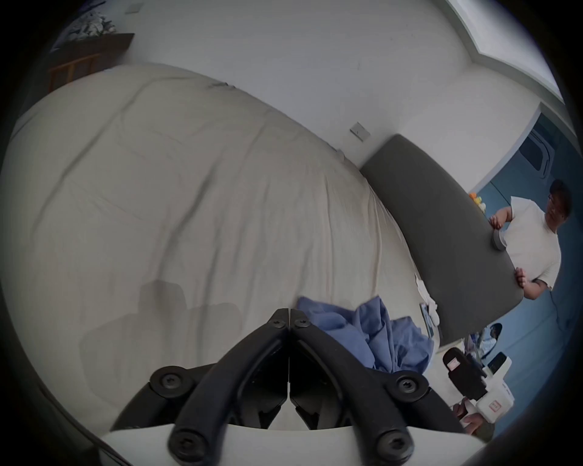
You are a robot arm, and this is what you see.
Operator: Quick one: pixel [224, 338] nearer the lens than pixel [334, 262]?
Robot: Yes
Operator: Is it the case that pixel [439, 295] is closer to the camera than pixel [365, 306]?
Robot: No
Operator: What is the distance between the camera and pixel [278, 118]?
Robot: About 85.0 centimetres
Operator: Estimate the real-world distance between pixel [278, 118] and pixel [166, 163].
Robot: About 82.7 centimetres
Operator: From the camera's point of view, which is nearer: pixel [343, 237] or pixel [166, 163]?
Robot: Pixel [166, 163]
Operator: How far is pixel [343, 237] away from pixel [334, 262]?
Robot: About 11.7 centimetres
